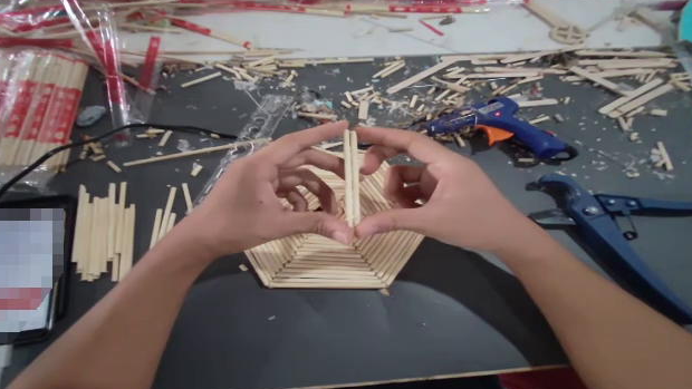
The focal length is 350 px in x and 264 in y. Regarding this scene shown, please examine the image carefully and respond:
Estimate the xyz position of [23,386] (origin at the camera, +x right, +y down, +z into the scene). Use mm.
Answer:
(-192, 151, 185)

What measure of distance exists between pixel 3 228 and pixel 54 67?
0.783ft

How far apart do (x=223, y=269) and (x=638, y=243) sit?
0.372m

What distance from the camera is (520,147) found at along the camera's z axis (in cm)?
39.7

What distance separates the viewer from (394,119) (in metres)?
0.406

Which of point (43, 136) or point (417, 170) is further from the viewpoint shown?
point (43, 136)

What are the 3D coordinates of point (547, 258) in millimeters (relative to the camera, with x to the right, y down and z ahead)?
(135, 58, 244)

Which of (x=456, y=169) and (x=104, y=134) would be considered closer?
(x=456, y=169)

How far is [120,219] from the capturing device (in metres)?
0.314

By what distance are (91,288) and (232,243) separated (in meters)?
0.161

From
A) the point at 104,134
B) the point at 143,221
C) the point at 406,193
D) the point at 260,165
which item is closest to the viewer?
the point at 260,165

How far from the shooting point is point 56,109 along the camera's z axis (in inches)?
14.23

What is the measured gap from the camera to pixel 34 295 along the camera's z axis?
9.95 inches

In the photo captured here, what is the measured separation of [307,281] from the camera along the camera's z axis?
291 millimetres

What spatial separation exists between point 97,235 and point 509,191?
1.287 ft

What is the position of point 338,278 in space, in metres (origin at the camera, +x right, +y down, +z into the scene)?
(-0.006, 0.094, 0.292)

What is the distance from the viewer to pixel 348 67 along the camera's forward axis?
449mm

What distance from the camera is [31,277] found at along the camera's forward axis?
296 millimetres

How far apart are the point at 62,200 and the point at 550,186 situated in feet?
1.528

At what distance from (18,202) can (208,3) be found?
39.0 cm

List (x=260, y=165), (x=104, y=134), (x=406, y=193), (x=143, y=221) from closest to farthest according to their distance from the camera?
(x=260, y=165), (x=406, y=193), (x=143, y=221), (x=104, y=134)

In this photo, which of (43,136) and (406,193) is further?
(43,136)

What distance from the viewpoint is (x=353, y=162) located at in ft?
0.838
